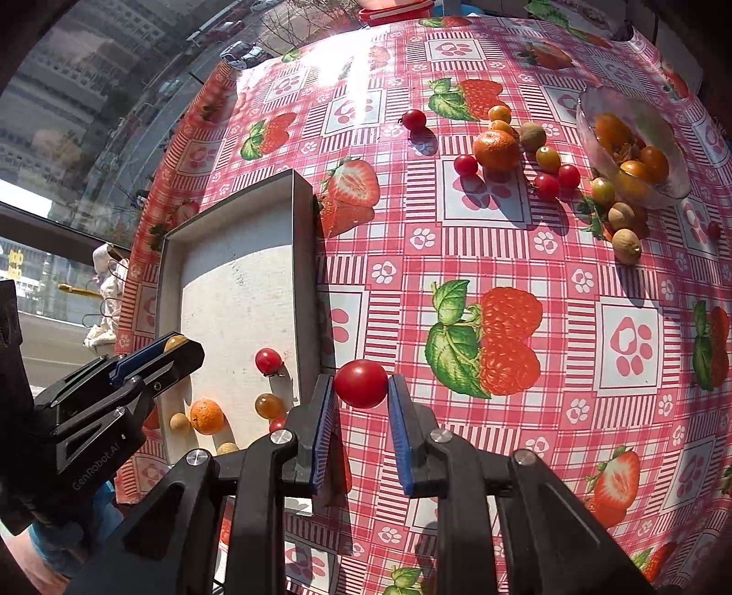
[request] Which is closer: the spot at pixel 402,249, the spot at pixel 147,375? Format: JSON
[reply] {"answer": "spot at pixel 147,375"}
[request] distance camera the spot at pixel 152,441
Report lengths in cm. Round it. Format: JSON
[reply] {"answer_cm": 29}
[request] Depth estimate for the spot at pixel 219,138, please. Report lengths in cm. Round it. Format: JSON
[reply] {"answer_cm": 35}
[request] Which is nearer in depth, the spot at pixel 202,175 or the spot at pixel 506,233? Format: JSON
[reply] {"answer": "spot at pixel 506,233"}
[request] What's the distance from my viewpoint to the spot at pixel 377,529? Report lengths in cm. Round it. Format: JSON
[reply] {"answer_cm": 18}
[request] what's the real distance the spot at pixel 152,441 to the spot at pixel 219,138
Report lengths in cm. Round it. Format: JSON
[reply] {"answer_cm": 47}
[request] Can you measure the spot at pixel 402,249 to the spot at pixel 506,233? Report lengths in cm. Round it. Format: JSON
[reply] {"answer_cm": 8}
